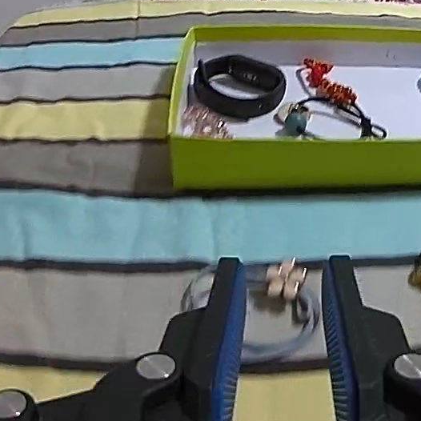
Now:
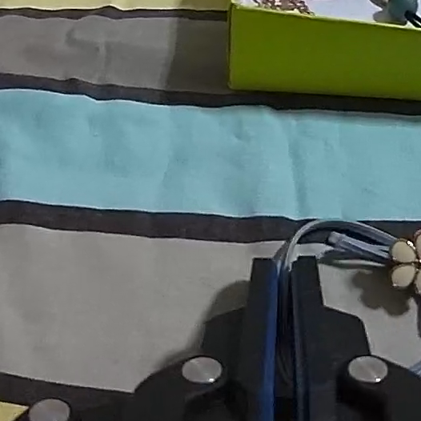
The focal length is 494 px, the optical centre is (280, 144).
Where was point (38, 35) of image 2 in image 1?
[46, 157]
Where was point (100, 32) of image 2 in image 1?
[88, 154]
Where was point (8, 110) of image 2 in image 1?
[30, 205]
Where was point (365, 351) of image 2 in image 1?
on the gripper
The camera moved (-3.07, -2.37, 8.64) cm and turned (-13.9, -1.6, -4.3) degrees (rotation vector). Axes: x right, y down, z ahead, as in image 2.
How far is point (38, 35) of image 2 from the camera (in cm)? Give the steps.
Same point in image 1: (46, 157)
Lens distortion: too large to triangulate
Depth by eye ≈ 18.2 cm
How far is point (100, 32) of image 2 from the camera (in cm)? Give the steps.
Same point in image 1: (88, 154)
Lens distortion: too large to triangulate
Depth by eye ≈ 18.6 cm
